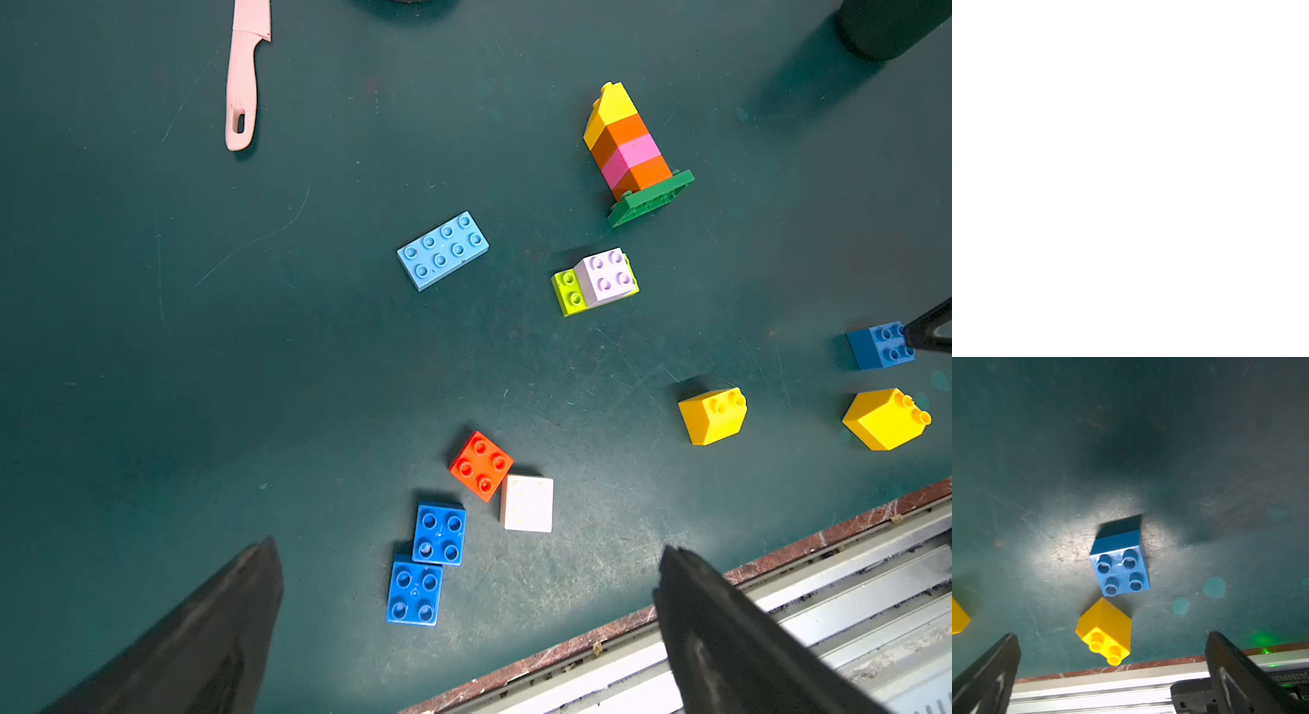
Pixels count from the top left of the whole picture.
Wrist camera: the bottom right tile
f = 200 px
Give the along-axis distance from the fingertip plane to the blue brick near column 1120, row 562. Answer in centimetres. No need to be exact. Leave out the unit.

4

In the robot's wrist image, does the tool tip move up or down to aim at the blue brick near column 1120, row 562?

up

